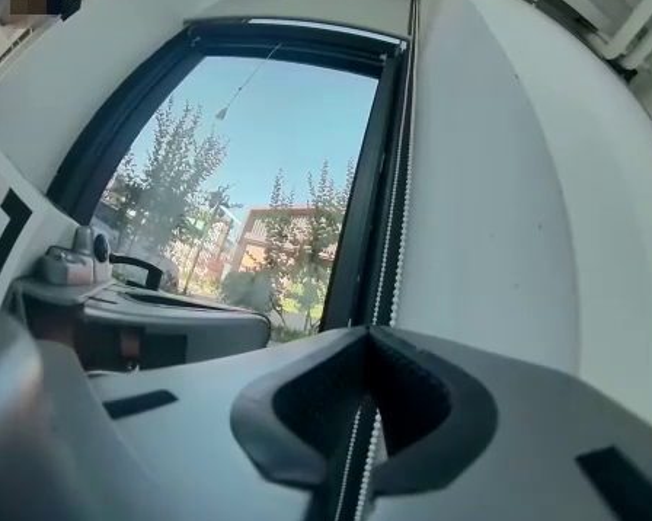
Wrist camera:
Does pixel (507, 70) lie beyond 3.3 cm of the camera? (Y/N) Y.
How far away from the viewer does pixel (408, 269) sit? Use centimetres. ~24.9 cm.
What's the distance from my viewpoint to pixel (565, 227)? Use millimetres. ~49 mm.
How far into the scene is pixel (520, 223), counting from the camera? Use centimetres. ~7.5 cm.
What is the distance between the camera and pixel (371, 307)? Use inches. ~10.8 in.
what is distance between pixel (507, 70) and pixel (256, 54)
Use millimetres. ~702 mm.
